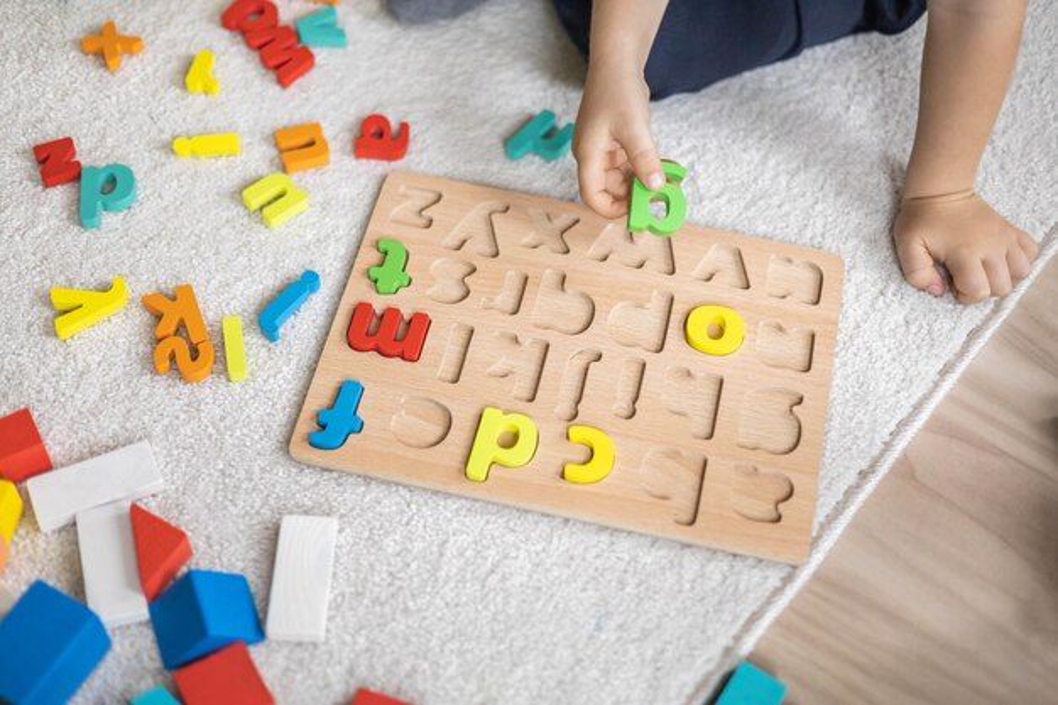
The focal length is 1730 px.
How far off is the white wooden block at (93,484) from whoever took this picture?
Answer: About 93 cm.
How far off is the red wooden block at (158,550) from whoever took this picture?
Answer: About 90 cm.
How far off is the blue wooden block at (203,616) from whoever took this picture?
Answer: About 86 cm.
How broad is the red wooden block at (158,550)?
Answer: About 3 cm.
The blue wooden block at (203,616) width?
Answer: About 5 cm.
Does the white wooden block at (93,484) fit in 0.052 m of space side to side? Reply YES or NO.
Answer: YES.
